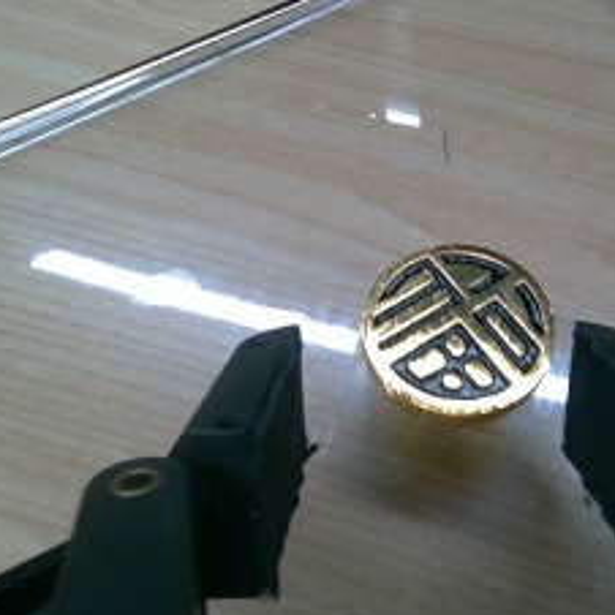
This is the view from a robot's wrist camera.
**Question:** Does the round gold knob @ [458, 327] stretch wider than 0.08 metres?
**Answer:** No

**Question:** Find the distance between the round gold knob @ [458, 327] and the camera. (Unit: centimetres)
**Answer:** 10.1

